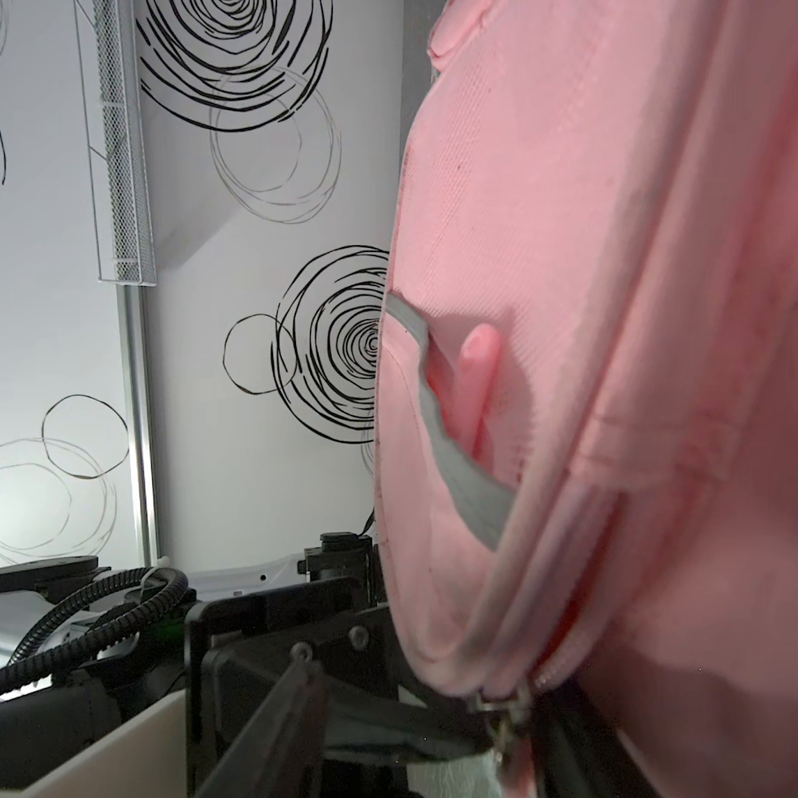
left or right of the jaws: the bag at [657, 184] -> Right, that's it.
